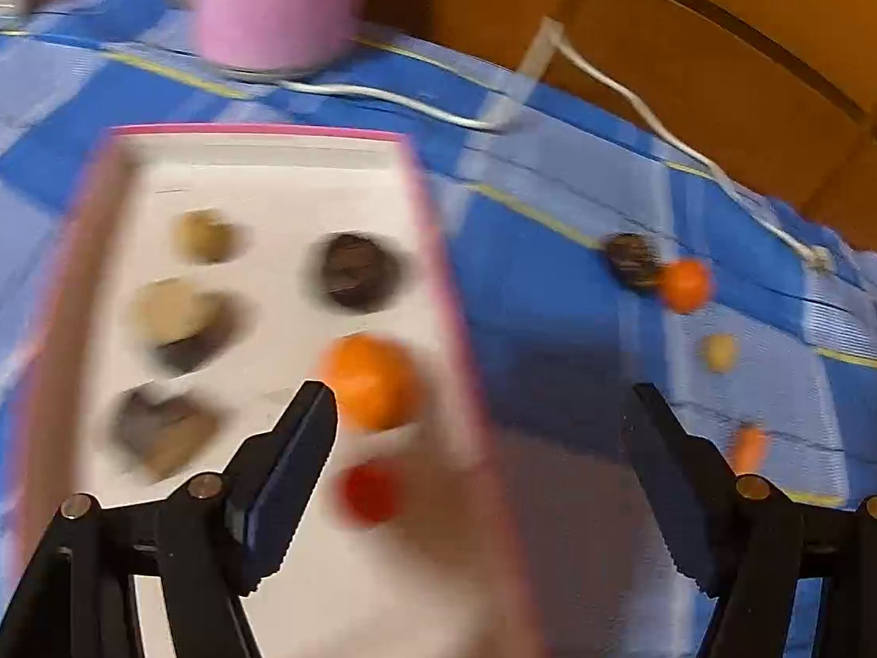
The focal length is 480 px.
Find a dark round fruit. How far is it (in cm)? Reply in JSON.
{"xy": [356, 268], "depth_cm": 22.4}
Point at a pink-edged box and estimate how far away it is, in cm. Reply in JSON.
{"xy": [409, 619], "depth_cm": 14.7}
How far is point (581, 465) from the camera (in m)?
0.224
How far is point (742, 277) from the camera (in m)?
0.387
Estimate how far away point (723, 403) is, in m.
0.284
